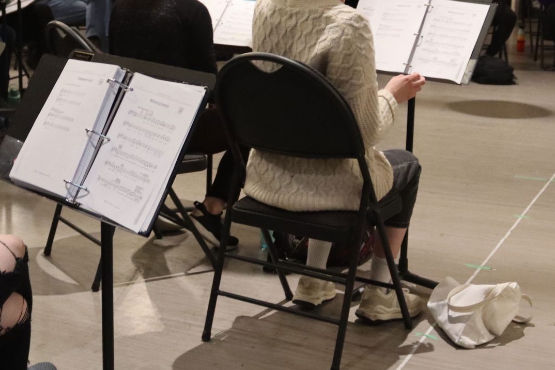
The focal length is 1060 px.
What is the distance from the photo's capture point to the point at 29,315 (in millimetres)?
2002

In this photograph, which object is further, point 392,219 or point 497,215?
point 497,215

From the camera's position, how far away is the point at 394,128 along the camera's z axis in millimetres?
6383

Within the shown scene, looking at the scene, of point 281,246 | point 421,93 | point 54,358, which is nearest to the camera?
point 54,358

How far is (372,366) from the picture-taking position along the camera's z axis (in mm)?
3154

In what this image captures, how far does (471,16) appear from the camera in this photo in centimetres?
360

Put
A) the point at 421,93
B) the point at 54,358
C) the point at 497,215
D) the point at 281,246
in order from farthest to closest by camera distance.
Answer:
the point at 421,93
the point at 497,215
the point at 281,246
the point at 54,358

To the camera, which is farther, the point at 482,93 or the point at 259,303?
the point at 482,93

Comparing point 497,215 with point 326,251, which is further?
point 497,215

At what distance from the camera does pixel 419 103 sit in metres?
7.32

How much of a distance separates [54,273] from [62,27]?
3.09 feet

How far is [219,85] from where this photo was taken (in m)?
2.93

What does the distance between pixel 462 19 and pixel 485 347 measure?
1074mm

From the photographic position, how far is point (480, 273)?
3960 mm

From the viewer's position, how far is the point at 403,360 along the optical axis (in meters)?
3.20

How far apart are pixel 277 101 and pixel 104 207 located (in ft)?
3.04

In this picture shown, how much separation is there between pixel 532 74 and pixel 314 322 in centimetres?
567

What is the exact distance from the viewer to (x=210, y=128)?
3927mm

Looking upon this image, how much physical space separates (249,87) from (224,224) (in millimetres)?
504

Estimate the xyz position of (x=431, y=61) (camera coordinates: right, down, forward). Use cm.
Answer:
(51, -41, 359)

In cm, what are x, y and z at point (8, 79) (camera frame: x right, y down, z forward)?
(-169, -66, 652)

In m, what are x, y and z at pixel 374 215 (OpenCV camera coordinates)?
(0.27, 0.08, 3.05)

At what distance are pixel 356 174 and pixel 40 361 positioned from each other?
104 cm
